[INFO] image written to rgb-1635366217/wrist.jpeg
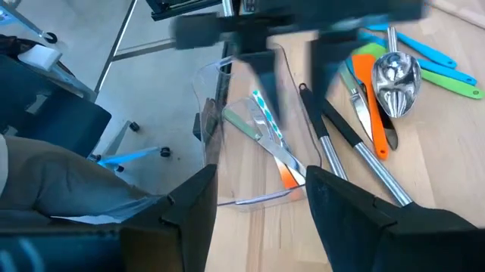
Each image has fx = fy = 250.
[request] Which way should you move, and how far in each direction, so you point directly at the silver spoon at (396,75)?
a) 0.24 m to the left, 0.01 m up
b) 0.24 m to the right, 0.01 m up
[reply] b
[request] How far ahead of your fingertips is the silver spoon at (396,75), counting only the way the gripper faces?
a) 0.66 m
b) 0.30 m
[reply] b
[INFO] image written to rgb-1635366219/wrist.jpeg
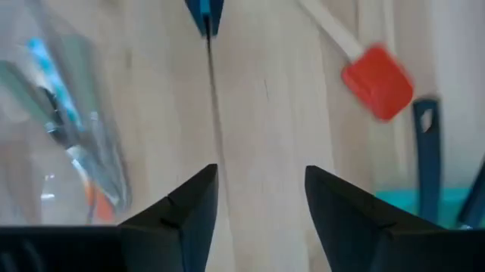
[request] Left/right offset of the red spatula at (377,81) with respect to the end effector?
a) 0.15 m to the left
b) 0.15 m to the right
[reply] b
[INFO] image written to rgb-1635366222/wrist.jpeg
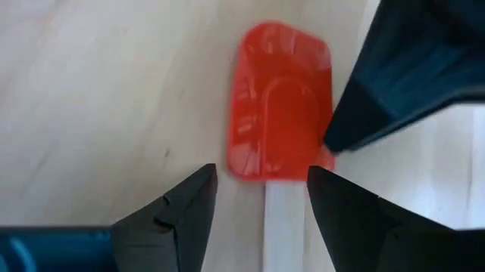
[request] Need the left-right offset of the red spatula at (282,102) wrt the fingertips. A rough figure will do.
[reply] 0.01 m to the right
